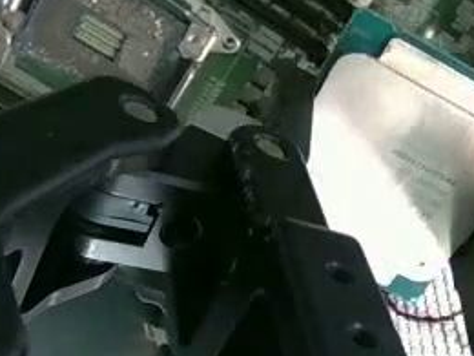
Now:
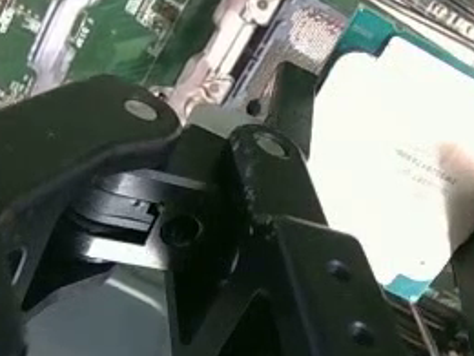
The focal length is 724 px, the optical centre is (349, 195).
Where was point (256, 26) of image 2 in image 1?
out of view
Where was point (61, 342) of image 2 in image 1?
out of view
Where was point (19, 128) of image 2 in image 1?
on the gripper
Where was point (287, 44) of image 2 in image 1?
out of view
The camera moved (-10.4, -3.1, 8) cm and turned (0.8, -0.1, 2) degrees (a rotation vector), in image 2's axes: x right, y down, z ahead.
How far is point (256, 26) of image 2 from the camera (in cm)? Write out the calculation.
In image 1: out of view, so can't triangulate
Estimated depth ≈ 21.8 cm
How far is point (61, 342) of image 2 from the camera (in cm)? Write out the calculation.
In image 1: out of view, so can't triangulate
Estimated depth ≈ 21.8 cm
